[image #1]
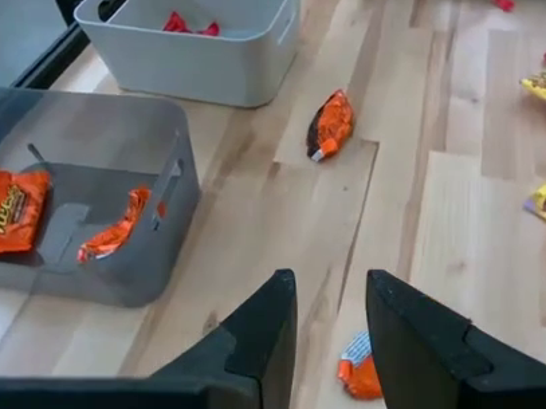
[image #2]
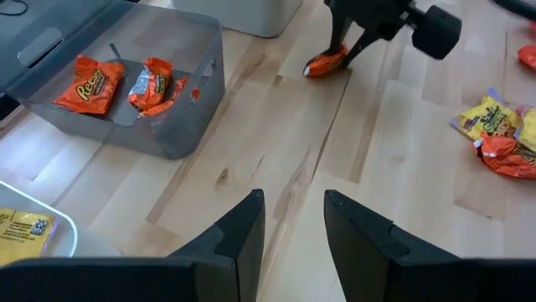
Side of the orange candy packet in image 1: left.
